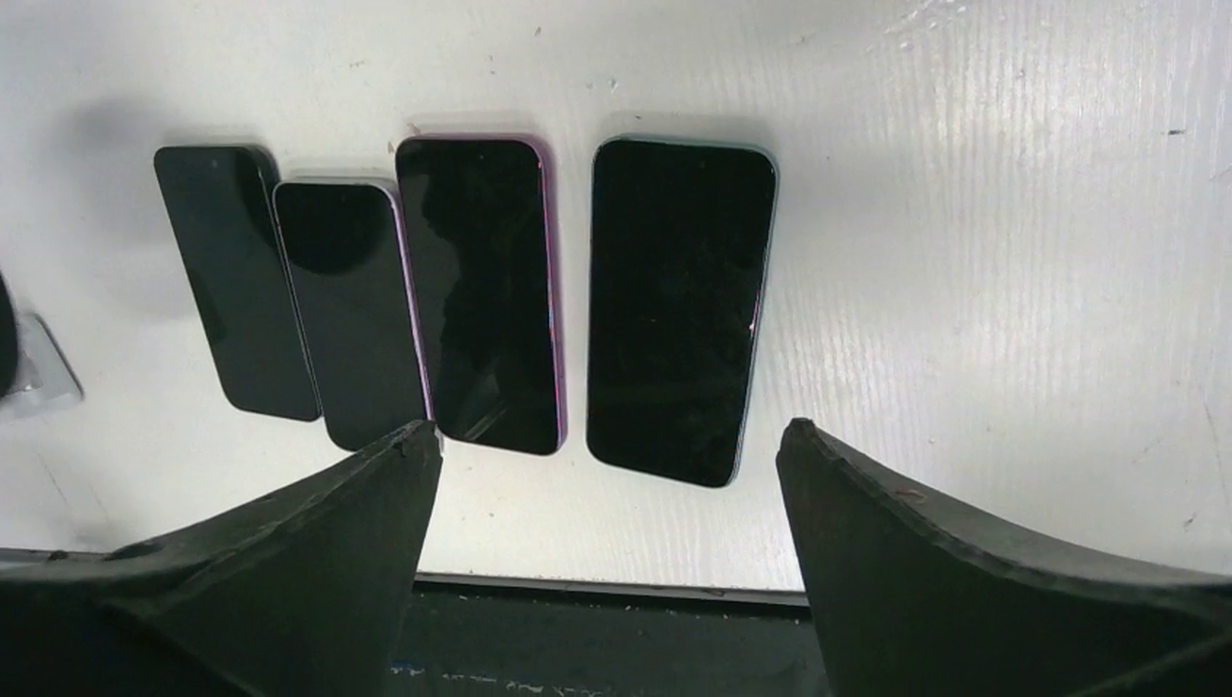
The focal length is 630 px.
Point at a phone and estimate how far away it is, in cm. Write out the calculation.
Location: (676, 321)
Opposite edges: (659, 475), (688, 144)
Size in the image = sqrt((688 - 659)^2 + (475 - 144)^2) = 332 px
Real size: about 14.6 cm
Depth = focal length * real size / size in the image = 630 * 14.6 / 332 = 27.7 cm
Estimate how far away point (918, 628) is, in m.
0.080
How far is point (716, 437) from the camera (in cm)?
27.4
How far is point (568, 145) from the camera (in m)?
0.253
